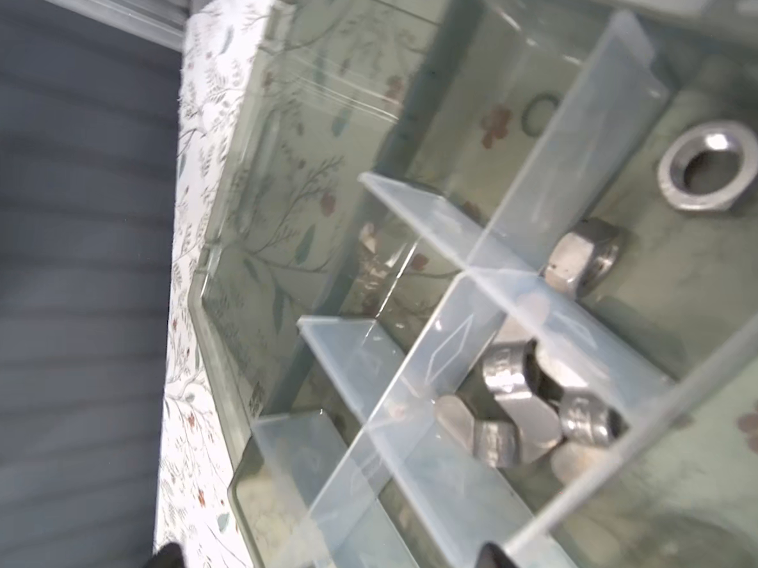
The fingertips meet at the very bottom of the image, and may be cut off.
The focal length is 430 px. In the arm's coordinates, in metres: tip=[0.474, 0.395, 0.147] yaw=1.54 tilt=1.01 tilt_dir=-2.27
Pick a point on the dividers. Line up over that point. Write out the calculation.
Dividers: at (409, 425)
Spot straight below the gripper: (555, 476)
Error right in the image ≈ -0.046 m
Error up in the image ≈ 0.016 m
Image right, in the arm's axes = (cos(yaw), sin(yaw)) = (cos(1.54), sin(1.54)) = (0.031, 1.000)
Image up, in the arm's axes = (-sin(yaw), cos(yaw)) = (-1.000, 0.031)
Move = error right * image right + error up * image up = -0.046 * (0.031, 1.000) + 0.016 * (-1.000, 0.031) = (-0.017, -0.046) m
Target = tip + move = (0.474, 0.395) + (-0.017, -0.046) = (0.457, 0.349) m
Length of the move = sqrt((-0.017)^2 + (-0.046)^2) = 0.049 m
Already lined up (within 0.02 m)? 0.049 >= 0.02, so no
